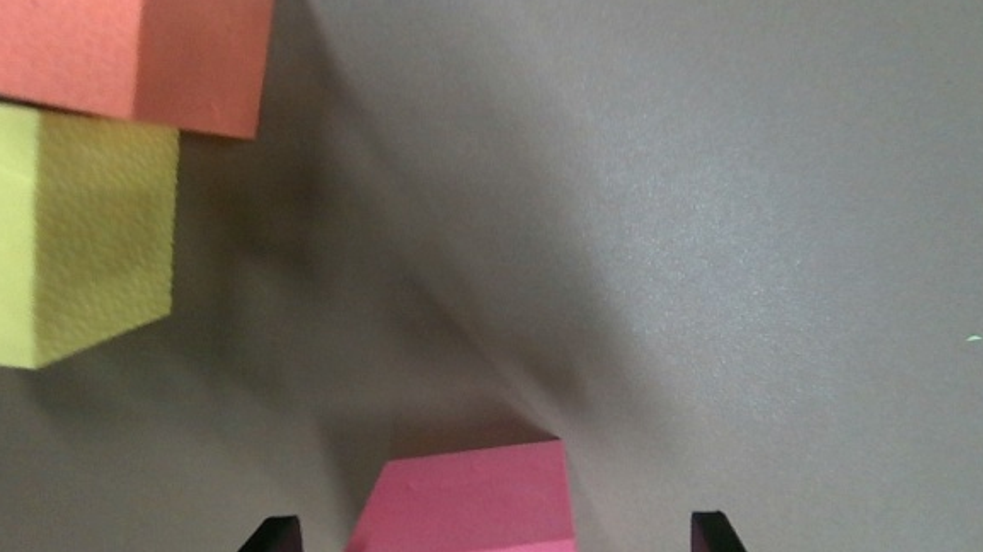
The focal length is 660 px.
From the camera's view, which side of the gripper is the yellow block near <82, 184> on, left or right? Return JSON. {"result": "left"}
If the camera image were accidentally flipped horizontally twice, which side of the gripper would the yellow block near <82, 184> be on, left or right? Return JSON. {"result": "left"}
